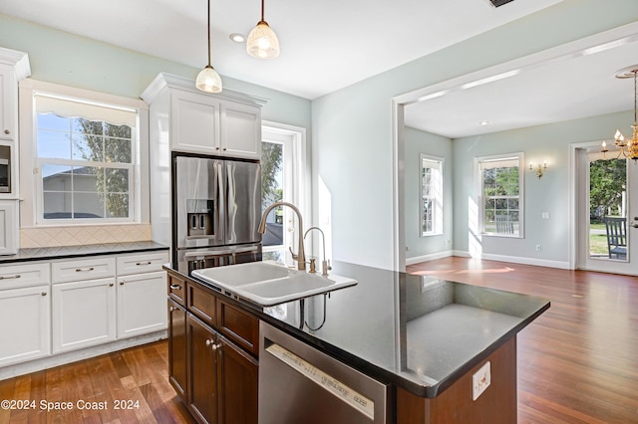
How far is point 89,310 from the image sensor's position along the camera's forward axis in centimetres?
266

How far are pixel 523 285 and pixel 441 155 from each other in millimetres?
3386

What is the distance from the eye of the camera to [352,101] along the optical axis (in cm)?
417

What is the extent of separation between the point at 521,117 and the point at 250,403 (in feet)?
21.2

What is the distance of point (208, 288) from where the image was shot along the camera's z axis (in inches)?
58.6

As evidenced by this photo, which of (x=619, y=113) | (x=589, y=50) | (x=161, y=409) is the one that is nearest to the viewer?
(x=161, y=409)

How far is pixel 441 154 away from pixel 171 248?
613 cm

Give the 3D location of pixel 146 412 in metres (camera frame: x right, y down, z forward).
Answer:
(-1.05, 1.22, 2.00)

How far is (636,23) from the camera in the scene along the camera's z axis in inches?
85.9

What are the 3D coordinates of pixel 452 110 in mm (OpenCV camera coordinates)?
(2176, -1655, 5395)

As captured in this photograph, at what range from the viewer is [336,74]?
385cm

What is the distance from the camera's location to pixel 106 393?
87.1 inches

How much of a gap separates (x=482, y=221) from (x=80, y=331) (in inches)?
285

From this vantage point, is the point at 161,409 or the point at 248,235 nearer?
the point at 161,409

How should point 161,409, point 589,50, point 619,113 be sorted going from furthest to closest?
point 619,113 > point 589,50 > point 161,409

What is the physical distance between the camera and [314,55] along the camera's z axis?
133 inches

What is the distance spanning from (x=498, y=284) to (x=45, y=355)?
5.39 m

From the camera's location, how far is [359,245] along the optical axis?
4133 mm

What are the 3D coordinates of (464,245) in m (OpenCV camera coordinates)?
(3.29, 0.76, 7.49)

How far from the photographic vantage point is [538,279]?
5254 mm

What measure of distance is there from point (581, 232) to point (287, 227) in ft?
17.8

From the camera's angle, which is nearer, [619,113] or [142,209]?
[142,209]

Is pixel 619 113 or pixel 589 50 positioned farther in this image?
pixel 619 113
